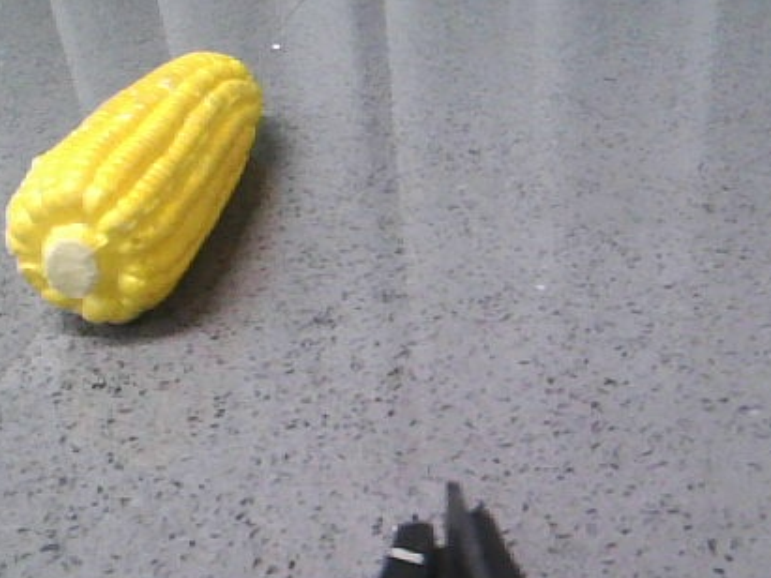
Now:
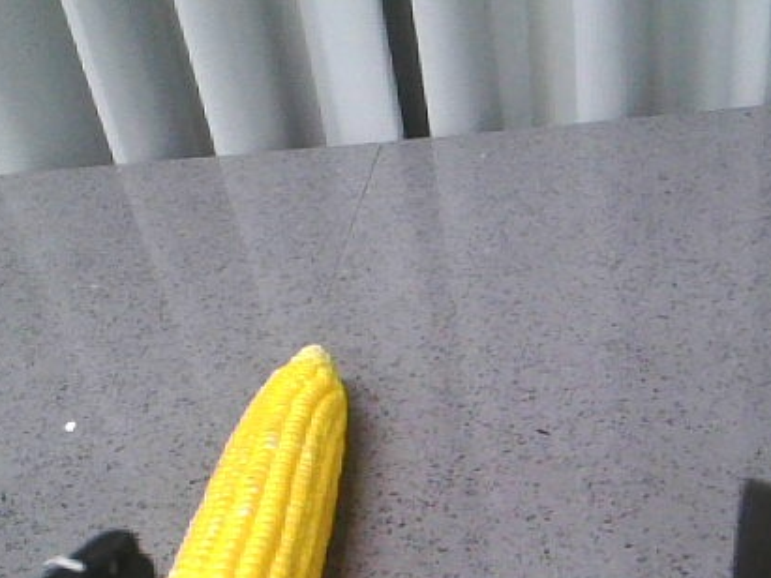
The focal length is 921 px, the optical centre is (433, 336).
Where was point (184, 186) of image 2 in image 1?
out of view
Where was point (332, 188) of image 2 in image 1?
out of view
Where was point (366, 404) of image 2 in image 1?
[286, 132]
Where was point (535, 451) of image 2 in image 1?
[464, 164]
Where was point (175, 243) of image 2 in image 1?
[95, 25]
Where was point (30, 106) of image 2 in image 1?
out of view
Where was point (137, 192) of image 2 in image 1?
out of view
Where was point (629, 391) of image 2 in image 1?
[569, 126]
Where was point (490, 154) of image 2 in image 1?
out of view
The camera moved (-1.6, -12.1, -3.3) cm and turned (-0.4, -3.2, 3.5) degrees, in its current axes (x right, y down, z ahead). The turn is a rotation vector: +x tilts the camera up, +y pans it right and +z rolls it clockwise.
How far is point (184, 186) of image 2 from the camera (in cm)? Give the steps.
Match in image 1: out of view, so can't triangulate
Depth by eye ≈ 69.5 cm
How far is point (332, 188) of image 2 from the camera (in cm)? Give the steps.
Match in image 1: out of view, so can't triangulate
Depth by eye ≈ 65.9 cm
